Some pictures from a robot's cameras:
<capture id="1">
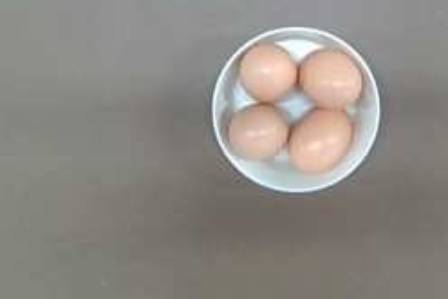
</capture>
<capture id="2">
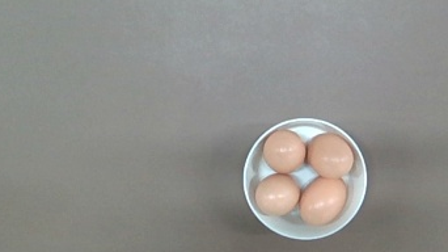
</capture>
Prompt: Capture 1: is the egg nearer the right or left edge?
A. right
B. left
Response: A

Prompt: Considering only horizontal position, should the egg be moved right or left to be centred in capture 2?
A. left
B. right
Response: A

